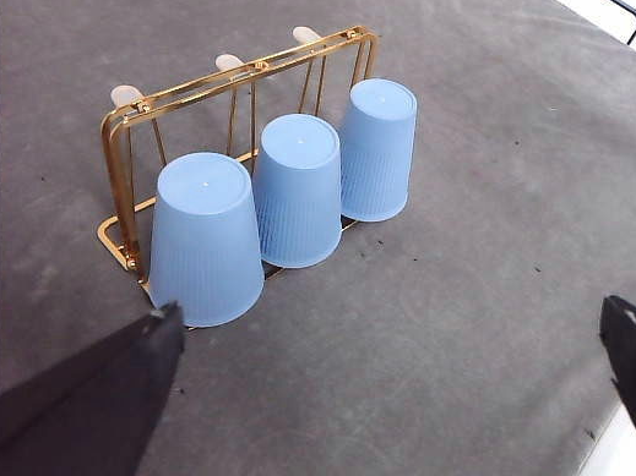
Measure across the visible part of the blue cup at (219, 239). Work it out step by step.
Physical size ≈ 6.8 cm
Edge pixels: (152, 239), (257, 239)
Size in the image = 257 - 152 = 105 px
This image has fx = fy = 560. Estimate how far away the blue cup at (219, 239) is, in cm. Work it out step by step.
Distance from the camera = focal length * physical size / size in the image = 560 * 6.8 / 105 = 36.3 cm
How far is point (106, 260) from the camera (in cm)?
46.6
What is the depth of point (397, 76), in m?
0.729
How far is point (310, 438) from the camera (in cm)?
41.3
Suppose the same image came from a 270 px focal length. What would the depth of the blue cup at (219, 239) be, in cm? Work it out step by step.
Distance from the camera = focal length * physical size / size in the image = 270 * 6.8 / 105 = 17.5 cm
